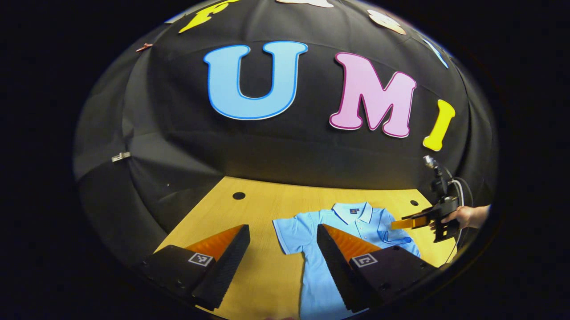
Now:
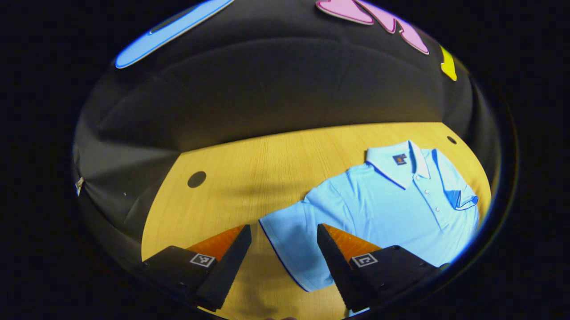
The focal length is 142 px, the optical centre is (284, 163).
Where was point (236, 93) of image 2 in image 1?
[278, 161]
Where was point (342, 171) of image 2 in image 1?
[317, 210]
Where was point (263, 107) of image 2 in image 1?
[288, 171]
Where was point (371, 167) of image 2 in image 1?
[333, 211]
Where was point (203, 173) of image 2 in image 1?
[243, 193]
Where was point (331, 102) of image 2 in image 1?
[323, 174]
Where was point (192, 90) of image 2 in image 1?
[258, 152]
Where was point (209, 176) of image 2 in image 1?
[246, 196]
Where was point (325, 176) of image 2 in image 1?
[308, 210]
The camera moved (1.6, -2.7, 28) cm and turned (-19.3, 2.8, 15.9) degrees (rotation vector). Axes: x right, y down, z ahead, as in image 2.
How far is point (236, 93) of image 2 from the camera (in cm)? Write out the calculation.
In image 1: (278, 161)
Lens distortion: too large to triangulate
Depth ~ 21.8 cm
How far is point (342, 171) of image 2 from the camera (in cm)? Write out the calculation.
In image 1: (317, 210)
Lens distortion: too large to triangulate
Depth ~ 24.8 cm
